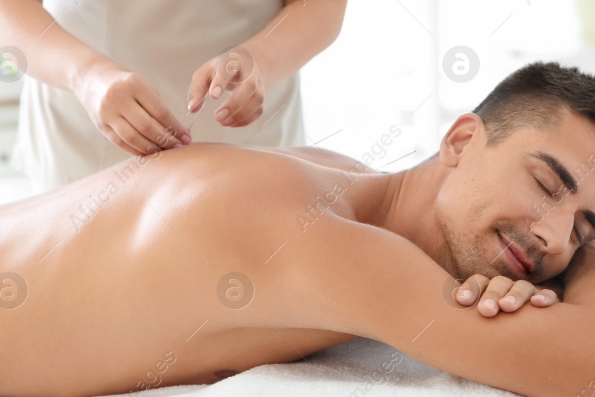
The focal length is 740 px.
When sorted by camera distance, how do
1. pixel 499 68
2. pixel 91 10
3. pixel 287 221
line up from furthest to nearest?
pixel 499 68 > pixel 91 10 > pixel 287 221

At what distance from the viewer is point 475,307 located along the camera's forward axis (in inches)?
37.6

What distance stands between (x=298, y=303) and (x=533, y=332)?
12.1 inches

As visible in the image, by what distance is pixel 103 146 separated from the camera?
1558 millimetres

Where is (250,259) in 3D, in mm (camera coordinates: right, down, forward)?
(-62, 81, 1003)

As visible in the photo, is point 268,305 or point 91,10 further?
point 91,10

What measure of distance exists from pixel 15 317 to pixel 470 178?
0.71 metres

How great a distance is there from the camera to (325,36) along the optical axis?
4.66 ft

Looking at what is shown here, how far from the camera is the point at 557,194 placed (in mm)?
1070

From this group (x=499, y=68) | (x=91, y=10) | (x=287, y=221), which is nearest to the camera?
(x=287, y=221)

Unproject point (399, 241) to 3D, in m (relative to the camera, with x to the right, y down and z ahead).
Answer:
(0.14, 0.06, 1.00)

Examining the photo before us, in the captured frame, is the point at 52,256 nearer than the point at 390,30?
Yes

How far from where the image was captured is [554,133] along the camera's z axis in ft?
3.67

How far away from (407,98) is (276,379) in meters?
3.20

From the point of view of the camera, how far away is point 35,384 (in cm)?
115

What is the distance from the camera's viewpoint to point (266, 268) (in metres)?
1.00

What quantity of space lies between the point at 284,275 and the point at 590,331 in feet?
1.32

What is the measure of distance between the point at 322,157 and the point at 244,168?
0.35 meters

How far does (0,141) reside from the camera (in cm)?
267

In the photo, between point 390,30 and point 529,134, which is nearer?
point 529,134

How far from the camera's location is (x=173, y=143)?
1.17 m

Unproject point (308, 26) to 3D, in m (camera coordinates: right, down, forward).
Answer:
(0.02, -0.32, 1.38)

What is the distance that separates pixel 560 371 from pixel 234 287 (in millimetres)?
434
